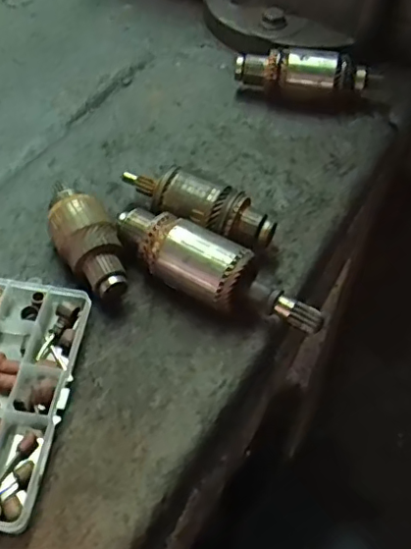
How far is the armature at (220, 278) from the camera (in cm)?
45.5
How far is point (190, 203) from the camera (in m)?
0.476
